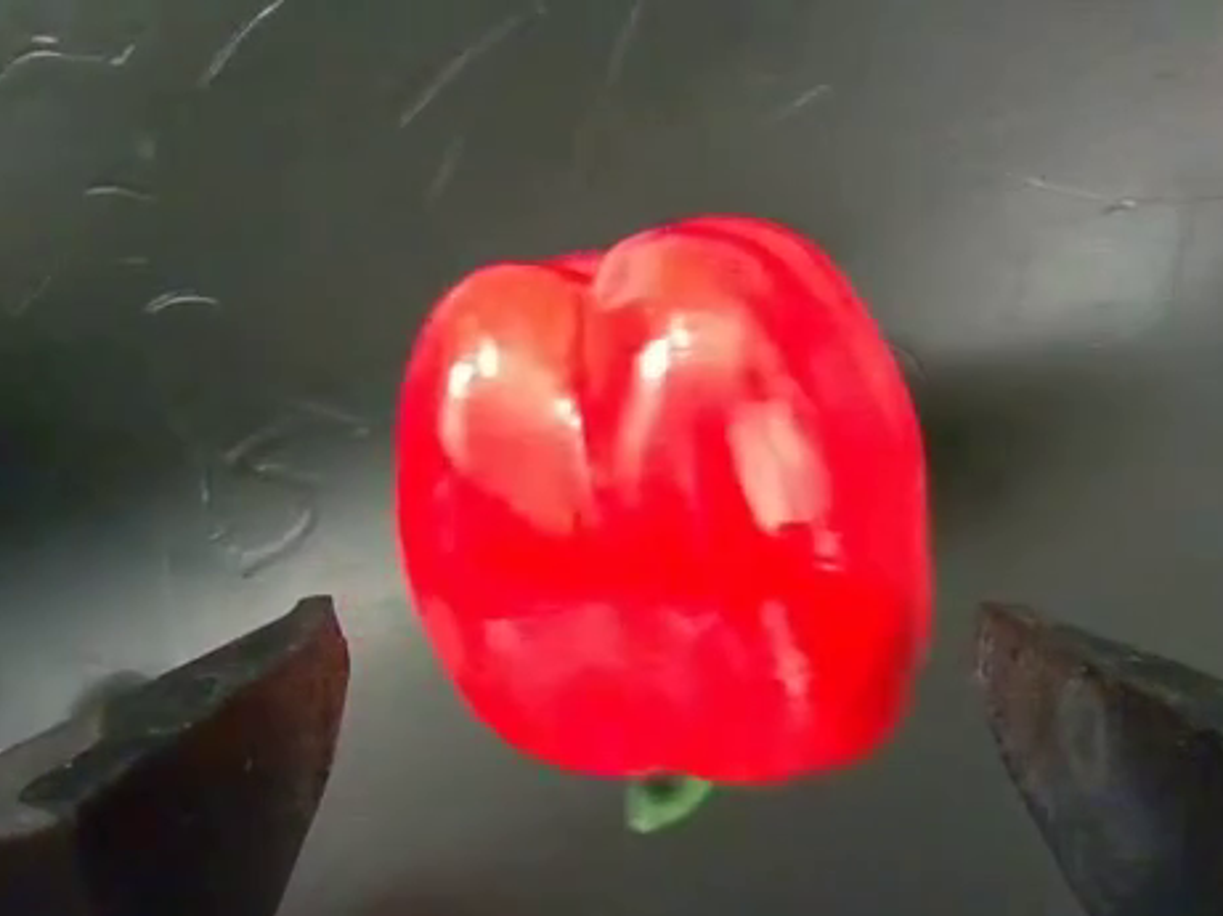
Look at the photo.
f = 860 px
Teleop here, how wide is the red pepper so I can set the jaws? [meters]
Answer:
About 0.071 m.
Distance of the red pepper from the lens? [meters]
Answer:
0.103 m from the camera.
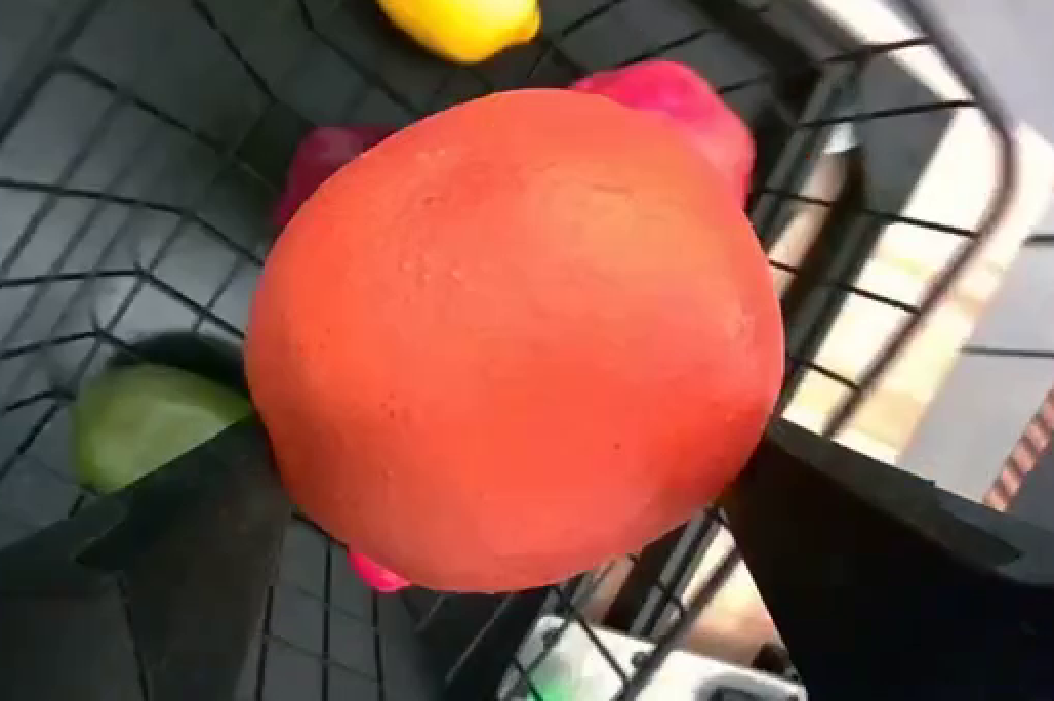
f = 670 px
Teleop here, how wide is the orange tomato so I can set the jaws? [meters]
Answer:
About 0.069 m.
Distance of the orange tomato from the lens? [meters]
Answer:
0.078 m from the camera.
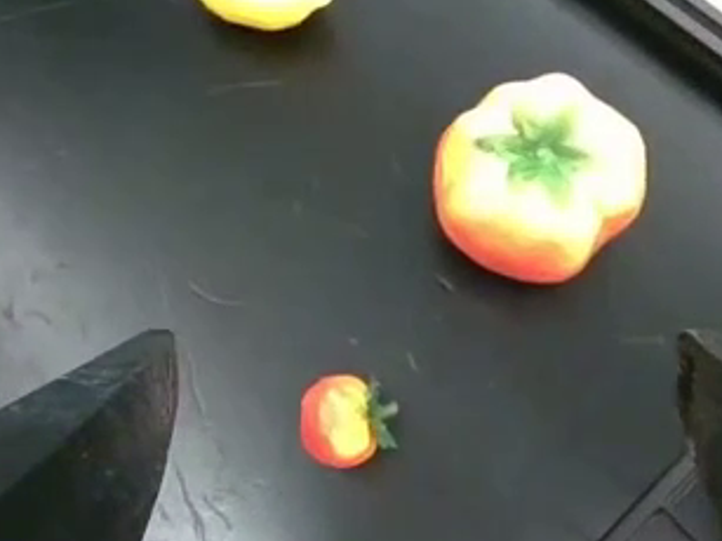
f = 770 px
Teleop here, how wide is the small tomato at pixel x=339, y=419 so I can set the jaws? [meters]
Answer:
About 0.034 m.
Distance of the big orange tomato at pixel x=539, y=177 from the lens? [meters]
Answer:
0.277 m from the camera.
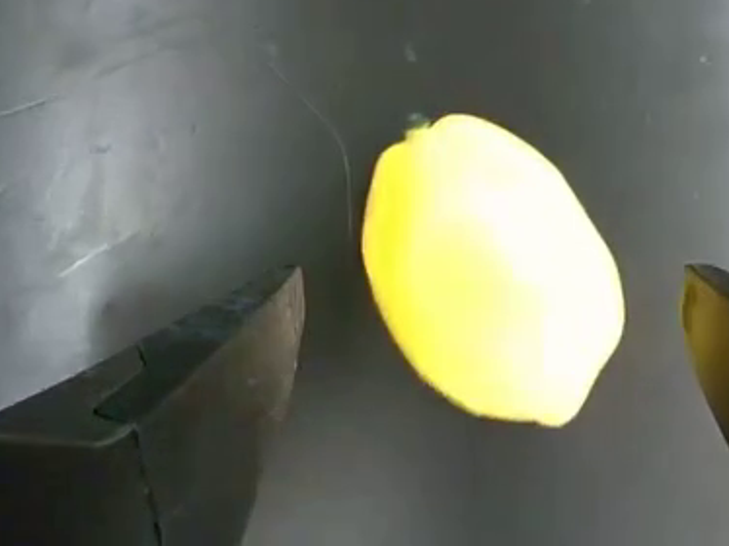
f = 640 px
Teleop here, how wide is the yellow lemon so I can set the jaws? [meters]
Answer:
About 0.050 m.
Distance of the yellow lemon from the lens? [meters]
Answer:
0.126 m from the camera.
